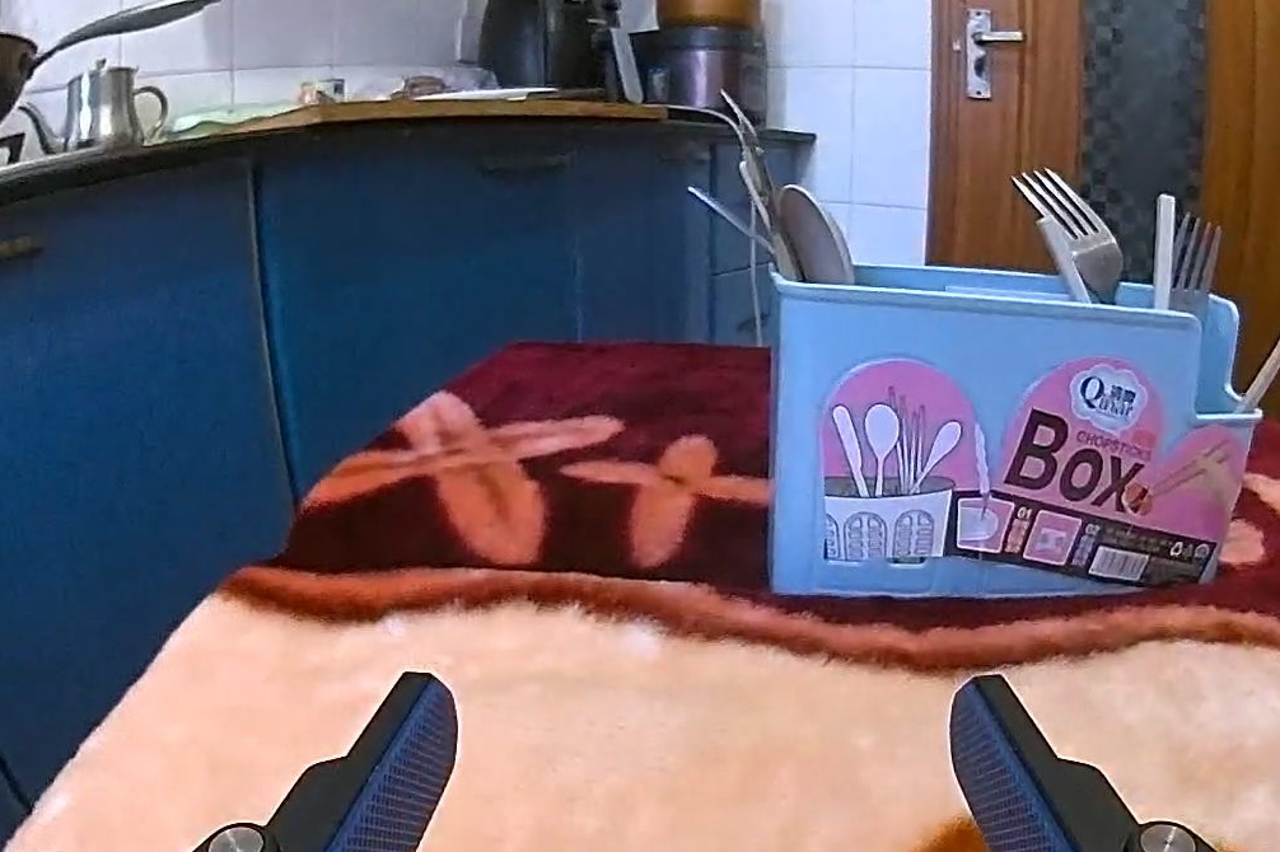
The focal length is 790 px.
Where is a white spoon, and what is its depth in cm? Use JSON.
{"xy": [879, 422], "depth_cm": 24.4}
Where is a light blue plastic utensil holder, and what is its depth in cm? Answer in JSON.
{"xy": [993, 336], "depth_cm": 22.9}
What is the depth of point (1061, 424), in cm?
23.9
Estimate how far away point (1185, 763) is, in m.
0.176
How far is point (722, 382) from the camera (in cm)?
48.2
